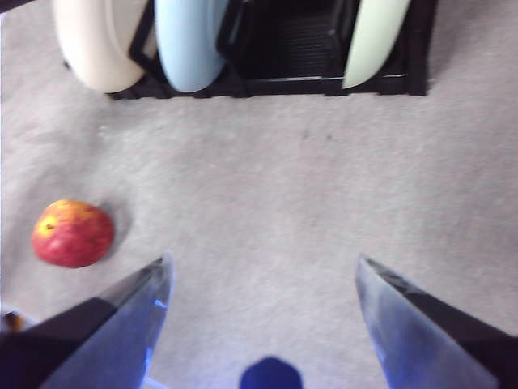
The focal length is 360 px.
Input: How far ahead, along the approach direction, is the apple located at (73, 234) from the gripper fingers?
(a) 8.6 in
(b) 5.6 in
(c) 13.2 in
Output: (a)
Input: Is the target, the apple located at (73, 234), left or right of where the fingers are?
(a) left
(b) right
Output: (a)
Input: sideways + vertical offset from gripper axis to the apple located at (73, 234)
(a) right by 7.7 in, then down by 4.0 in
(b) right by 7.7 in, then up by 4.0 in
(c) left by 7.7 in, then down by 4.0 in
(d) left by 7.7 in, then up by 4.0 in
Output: (c)
